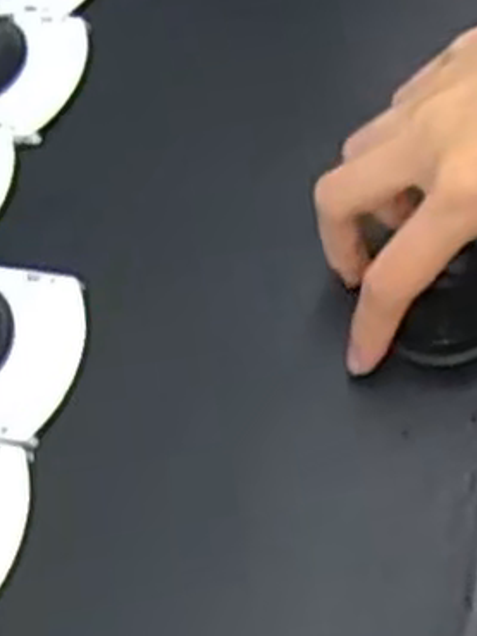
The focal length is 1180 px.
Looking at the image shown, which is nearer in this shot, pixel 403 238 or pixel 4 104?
pixel 403 238

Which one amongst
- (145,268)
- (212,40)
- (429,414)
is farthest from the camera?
(212,40)

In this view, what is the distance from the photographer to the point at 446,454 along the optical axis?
1.251 ft

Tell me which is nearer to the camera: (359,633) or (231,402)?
(359,633)

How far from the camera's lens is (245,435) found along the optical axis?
15.82 inches

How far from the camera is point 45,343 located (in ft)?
1.383

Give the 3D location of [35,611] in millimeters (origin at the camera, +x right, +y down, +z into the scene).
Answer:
(-60, 87, 382)

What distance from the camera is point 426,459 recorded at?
0.382 meters

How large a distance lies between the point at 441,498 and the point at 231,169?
0.504ft

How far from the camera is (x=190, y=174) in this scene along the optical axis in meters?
0.457

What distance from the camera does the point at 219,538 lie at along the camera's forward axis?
0.383 meters

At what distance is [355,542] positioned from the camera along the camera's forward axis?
375mm

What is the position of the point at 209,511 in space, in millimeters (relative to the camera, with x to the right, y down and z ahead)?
(-9, 60, 389)

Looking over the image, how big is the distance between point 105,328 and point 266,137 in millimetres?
98

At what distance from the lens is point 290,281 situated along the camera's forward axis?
429mm

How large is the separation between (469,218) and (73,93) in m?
0.201

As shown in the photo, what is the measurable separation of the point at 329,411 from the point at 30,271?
120 mm

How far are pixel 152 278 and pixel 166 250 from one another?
13 mm

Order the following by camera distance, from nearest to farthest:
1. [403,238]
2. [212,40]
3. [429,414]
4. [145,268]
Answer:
[403,238] < [429,414] < [145,268] < [212,40]

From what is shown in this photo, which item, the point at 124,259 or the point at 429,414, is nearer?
the point at 429,414

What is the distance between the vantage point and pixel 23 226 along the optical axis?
1.462 ft

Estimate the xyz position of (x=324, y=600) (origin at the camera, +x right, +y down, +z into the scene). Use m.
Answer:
(0.026, 0.083, 0.369)
